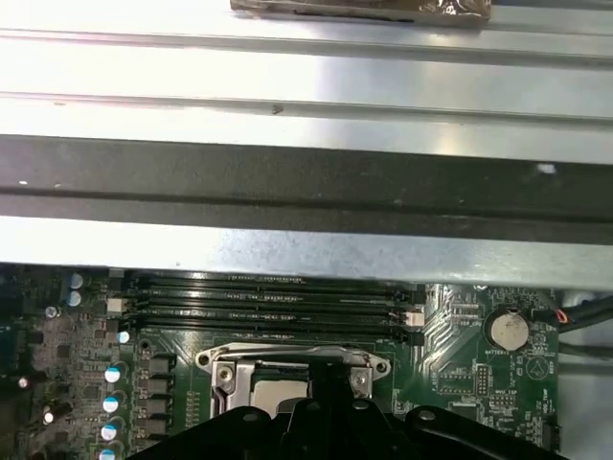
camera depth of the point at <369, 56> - 23 cm.
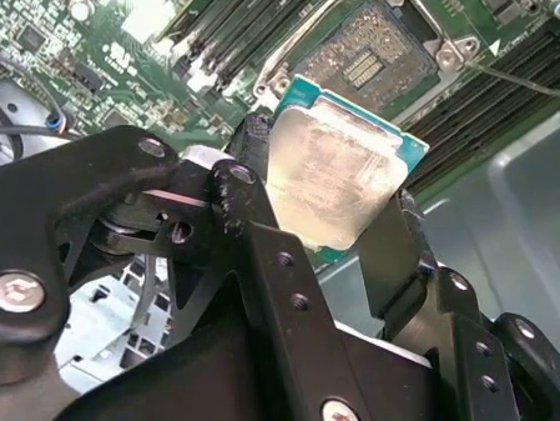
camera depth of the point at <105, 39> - 26 cm.
